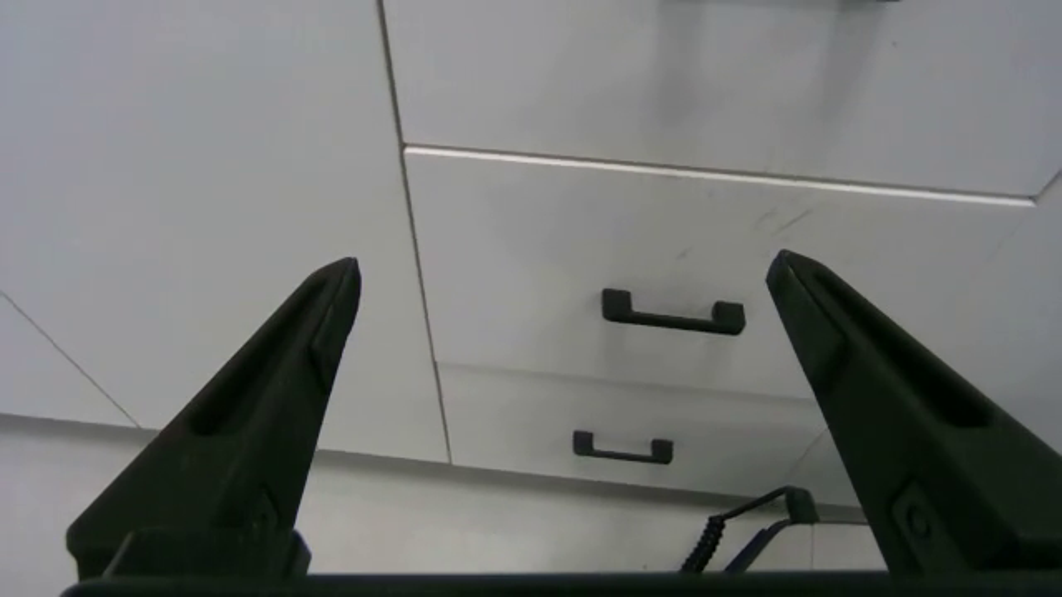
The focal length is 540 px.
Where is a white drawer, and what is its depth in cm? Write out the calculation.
Pixel: (742, 436)
Edge pixels: (447, 415), (803, 451)
Span in the image = sqrt((803 - 447)**2 + (451 - 415)**2) = 358 px
Real span ~ 36.0 cm
Depth = focal length * real span / span in the image = 540 * 36.0 / 358 = 54.3 cm
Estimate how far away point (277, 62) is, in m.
0.292
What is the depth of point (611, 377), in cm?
47.6
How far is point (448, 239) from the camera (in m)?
0.374
